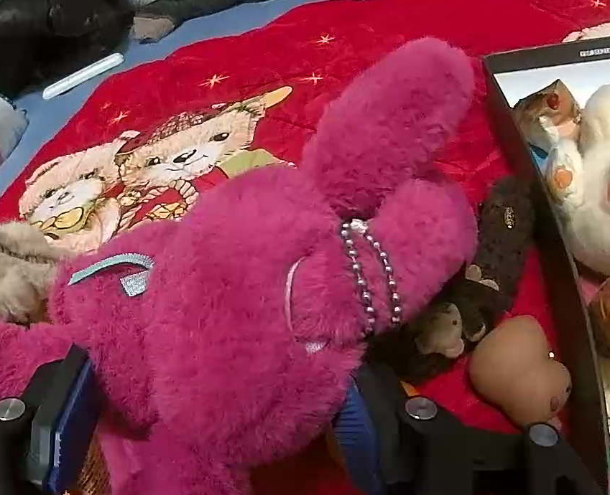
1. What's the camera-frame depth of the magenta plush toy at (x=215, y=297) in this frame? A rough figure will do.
9 centimetres
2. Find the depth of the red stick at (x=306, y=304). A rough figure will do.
Not found
